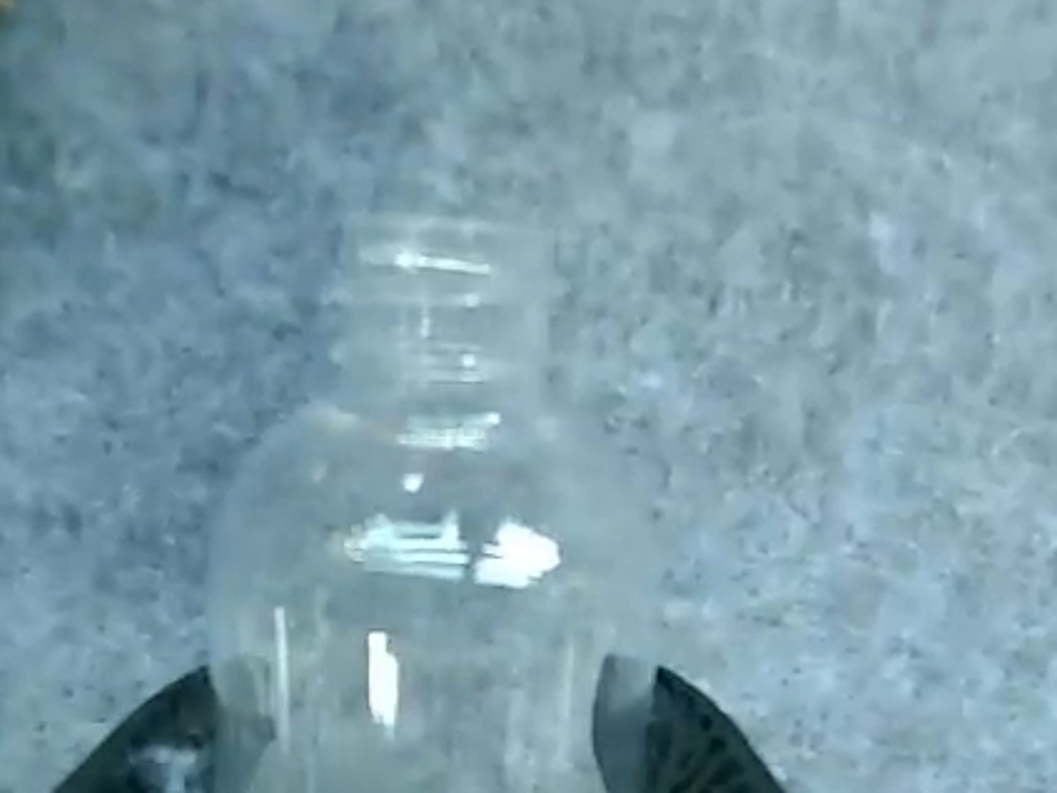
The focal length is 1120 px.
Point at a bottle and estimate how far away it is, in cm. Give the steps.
Position in the image: (430, 557)
Edge pixels: (210, 649), (611, 653)
Size in the image = sqrt((611 - 210)**2 + (653 - 649)**2) = 401 px
Actual size ~ 4.7 cm
Depth = focal length * actual size / size in the image = 1120 * 4.7 / 401 = 13.1 cm
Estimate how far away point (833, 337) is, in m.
0.14
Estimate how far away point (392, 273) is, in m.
0.13
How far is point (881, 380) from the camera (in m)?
0.14
